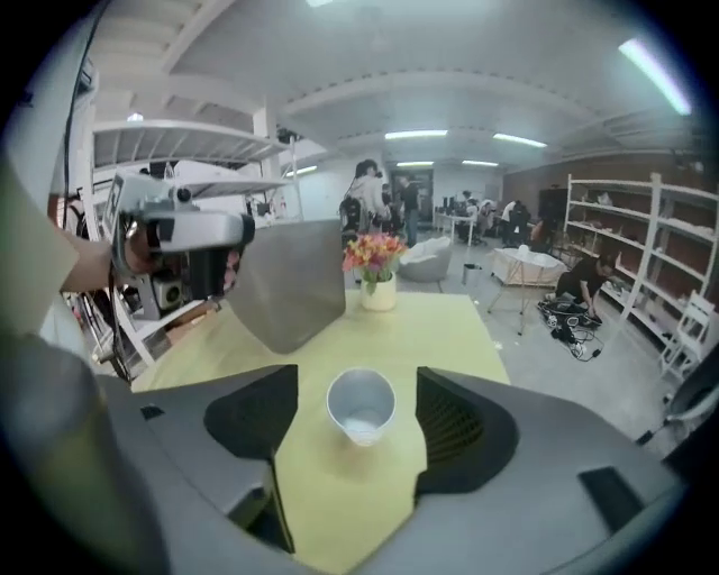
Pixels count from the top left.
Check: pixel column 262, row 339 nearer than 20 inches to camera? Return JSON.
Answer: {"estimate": true}
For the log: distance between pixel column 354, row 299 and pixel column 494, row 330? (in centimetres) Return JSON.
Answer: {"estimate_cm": 160.7}
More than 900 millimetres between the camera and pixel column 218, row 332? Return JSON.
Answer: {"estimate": false}
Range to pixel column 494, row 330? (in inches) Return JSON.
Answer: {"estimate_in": 52.4}
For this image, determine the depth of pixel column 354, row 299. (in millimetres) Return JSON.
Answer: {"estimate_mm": 513}
